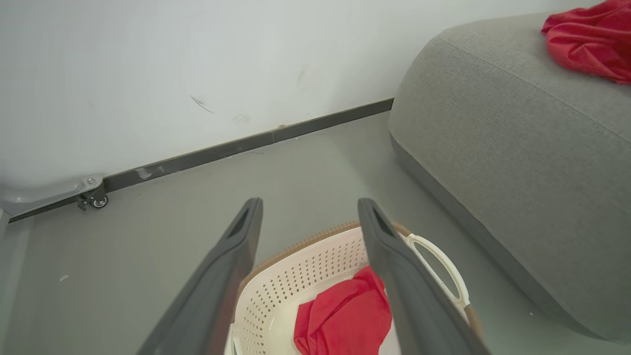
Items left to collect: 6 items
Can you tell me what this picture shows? A gripper reaches over a pale basket with a red cloth in it, next to a grey upholstered piece of furniture with more red fabric on top, on a grey floor by a white wall.
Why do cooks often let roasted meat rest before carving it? Resting helps the meat hold on to its juices when it is cut.
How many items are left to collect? There are 6 items left to collect.
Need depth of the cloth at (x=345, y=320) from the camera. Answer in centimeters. That's 38.6 centimetres.
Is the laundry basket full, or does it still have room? It still has plenty of room.
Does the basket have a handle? Yes, it does.
